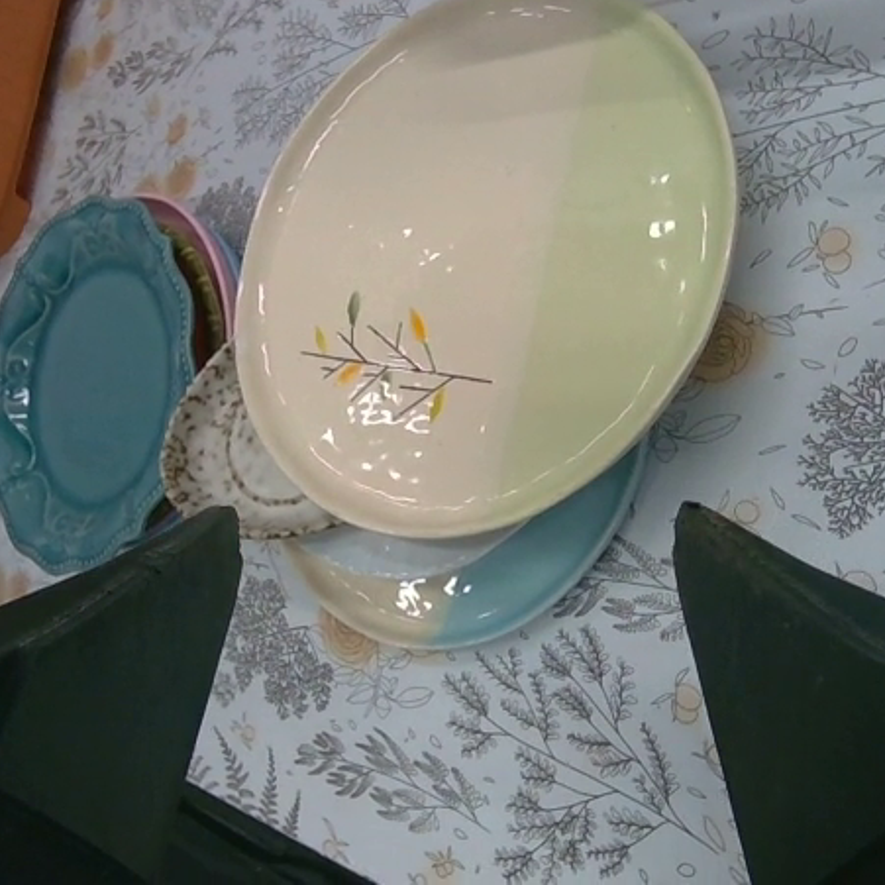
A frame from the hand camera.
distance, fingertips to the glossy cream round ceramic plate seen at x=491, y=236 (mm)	155
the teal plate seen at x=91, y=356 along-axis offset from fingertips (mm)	226
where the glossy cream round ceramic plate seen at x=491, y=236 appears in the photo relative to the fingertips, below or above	above
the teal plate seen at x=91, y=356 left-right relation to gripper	left
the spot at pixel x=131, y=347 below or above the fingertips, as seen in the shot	above
